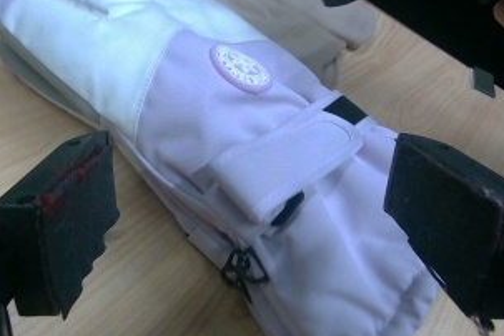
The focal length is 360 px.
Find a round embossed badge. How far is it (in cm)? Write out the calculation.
Location: (238, 69)
Edges: (210, 52), (268, 87)
Span in pixels = √((268 - 210)² + (87 - 52)²) = 68 px
Physical span ≈ 2.9 cm
Distance from the camera = focal length × physical span / span in pixels = 360 × 2.9 / 68 = 15.4 cm
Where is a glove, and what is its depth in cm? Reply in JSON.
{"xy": [265, 172], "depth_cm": 11.8}
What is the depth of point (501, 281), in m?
0.066
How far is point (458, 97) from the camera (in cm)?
33.0
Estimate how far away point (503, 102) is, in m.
0.343
